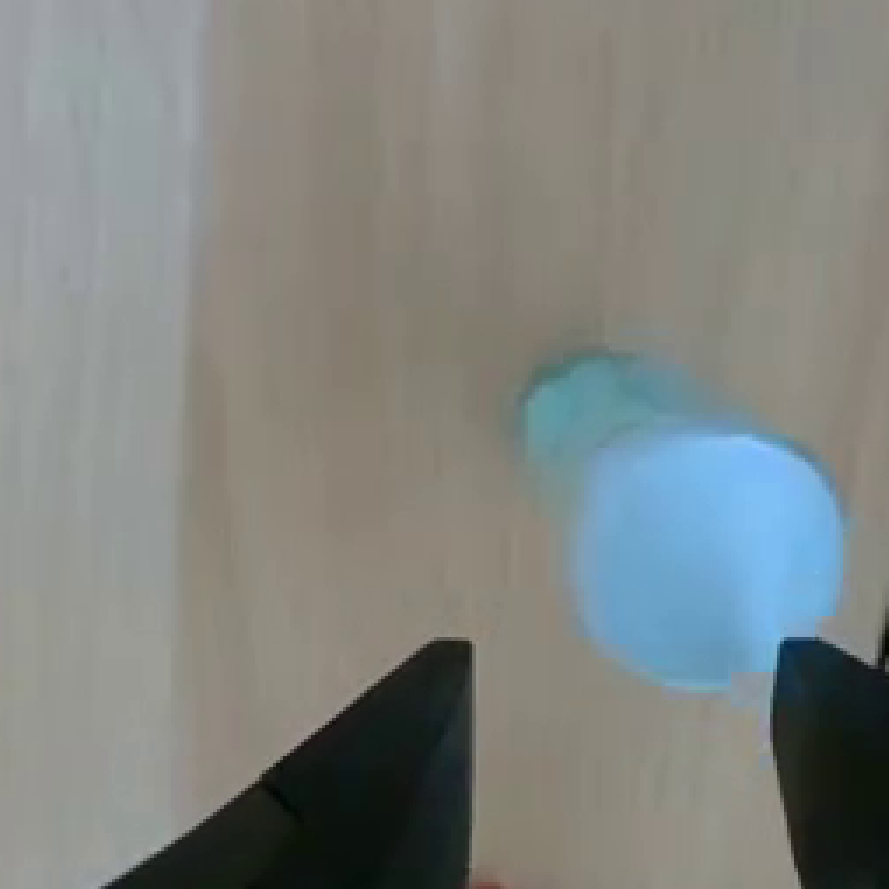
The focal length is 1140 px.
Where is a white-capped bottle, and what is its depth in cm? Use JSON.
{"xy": [705, 547], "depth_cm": 11.1}
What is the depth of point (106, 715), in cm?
17.3
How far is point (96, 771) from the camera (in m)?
0.175
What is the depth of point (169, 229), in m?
0.155
